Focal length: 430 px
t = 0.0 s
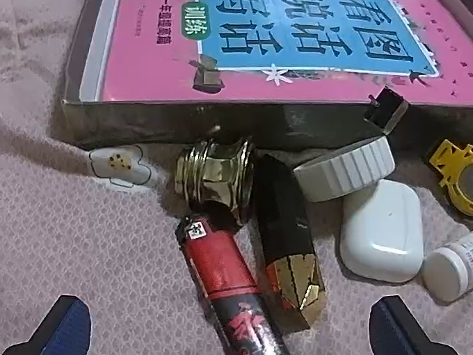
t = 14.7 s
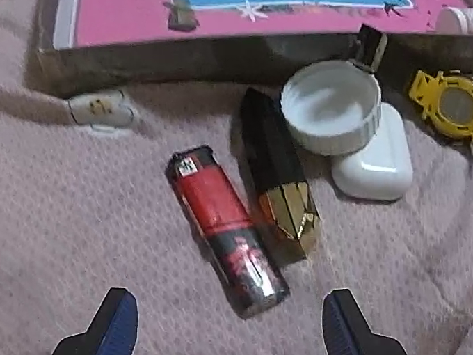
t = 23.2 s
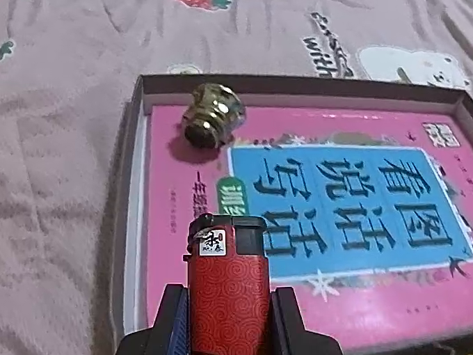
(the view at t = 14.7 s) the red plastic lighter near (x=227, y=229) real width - 1 inch.
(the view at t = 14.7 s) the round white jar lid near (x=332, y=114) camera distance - 8 inches.
